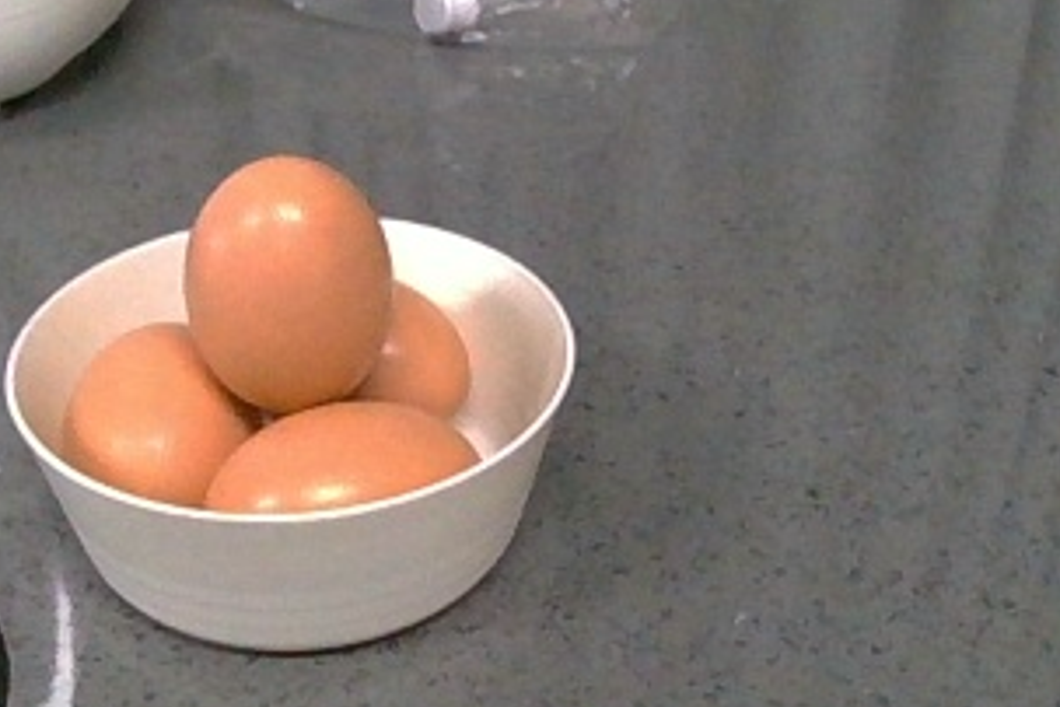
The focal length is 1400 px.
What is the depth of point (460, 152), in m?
0.500
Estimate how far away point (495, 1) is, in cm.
58.5
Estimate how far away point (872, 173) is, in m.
0.482
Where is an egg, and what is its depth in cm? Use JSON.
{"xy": [351, 453], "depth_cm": 26.6}
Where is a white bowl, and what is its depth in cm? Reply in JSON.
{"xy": [344, 575], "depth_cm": 25.7}
